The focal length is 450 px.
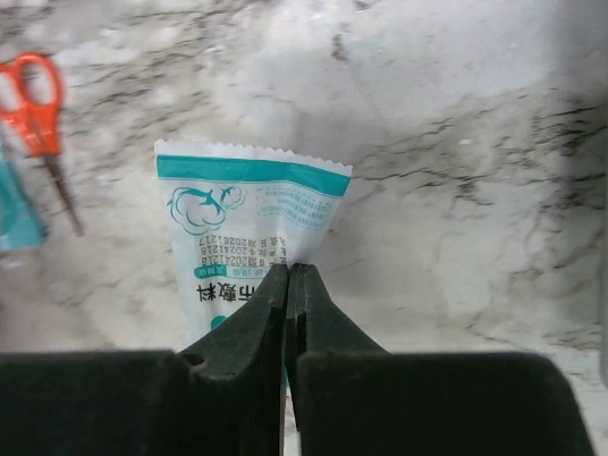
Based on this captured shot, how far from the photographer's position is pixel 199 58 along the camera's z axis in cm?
18.1

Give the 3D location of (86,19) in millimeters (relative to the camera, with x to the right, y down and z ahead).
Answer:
(-92, -88, 187)

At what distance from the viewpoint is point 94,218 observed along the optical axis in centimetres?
23.1

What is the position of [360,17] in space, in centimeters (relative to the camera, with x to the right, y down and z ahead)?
(2.0, -7.6, 15.8)

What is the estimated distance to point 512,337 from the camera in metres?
0.194

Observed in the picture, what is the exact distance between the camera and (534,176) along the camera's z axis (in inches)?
6.43

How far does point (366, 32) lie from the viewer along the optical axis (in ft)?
0.522

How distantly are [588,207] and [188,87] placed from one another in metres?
0.164

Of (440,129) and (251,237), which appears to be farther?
(440,129)

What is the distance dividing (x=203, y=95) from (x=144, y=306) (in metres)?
0.125

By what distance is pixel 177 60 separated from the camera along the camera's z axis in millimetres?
184

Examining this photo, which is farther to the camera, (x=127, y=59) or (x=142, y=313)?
(x=142, y=313)

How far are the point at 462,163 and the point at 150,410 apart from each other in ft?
0.522

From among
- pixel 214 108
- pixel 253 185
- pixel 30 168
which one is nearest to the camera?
pixel 253 185

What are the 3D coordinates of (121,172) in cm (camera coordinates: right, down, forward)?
(-8.7, -2.6, 21.5)

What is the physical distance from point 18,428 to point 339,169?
0.108 metres

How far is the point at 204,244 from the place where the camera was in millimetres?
147

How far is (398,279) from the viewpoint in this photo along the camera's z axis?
7.76 inches

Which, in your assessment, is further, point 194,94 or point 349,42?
point 194,94

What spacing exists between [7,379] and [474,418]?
0.111ft

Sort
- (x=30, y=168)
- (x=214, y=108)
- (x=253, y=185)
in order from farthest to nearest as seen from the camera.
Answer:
(x=30, y=168) > (x=214, y=108) > (x=253, y=185)

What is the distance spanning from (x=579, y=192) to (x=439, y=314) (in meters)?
0.076

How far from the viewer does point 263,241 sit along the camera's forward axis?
0.146 meters
